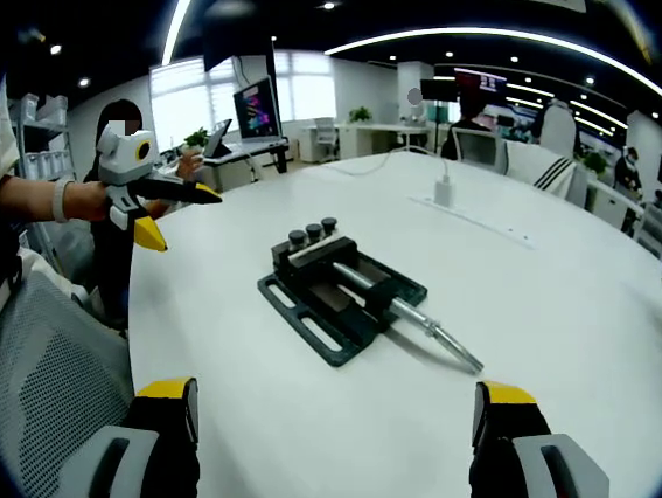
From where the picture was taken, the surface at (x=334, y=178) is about 69 centimetres away.
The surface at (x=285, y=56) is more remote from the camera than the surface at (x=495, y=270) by 315 centimetres.
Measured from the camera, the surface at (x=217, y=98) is 327 centimetres away.
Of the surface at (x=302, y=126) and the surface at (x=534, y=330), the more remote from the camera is the surface at (x=302, y=126).
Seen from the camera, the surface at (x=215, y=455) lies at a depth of 11 centimetres.
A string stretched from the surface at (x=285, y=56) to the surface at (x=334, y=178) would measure 436 centimetres.
